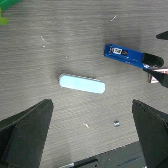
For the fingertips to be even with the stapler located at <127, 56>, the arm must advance 18.4 centimeters.
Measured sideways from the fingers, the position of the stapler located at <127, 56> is 8.5 centimeters right.
